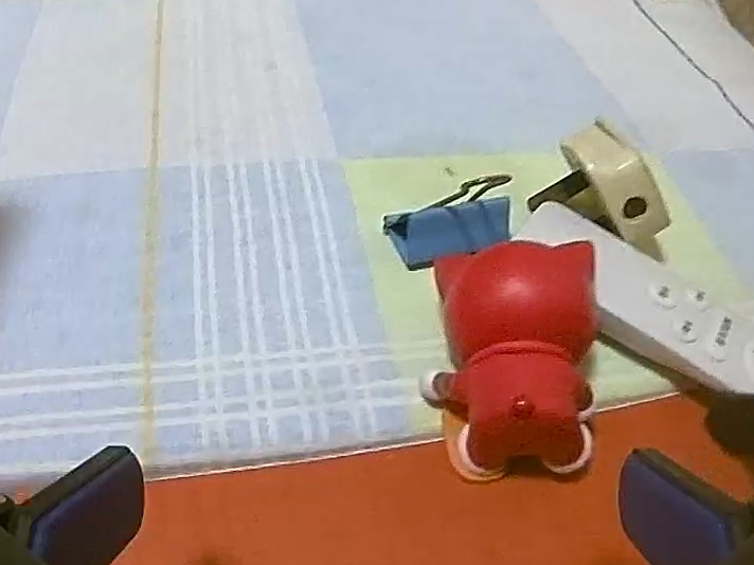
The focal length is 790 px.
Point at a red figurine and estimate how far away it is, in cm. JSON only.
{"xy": [519, 302], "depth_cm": 21.9}
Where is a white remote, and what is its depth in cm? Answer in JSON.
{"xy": [660, 315], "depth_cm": 24.8}
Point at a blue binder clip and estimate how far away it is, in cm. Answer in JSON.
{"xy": [454, 225], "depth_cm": 27.5}
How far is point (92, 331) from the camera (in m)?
0.24
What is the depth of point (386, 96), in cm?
36.0
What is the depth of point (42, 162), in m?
0.30
